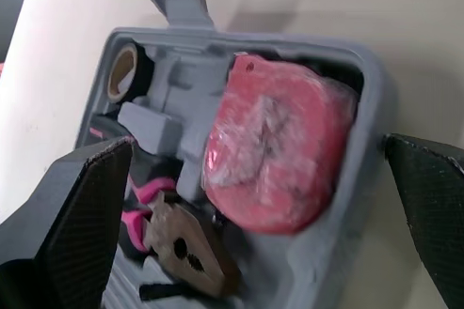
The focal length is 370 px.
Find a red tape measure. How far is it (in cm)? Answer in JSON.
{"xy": [278, 140], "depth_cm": 11.1}
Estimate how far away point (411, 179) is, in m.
0.087
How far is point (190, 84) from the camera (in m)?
0.188
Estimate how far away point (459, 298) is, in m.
0.070
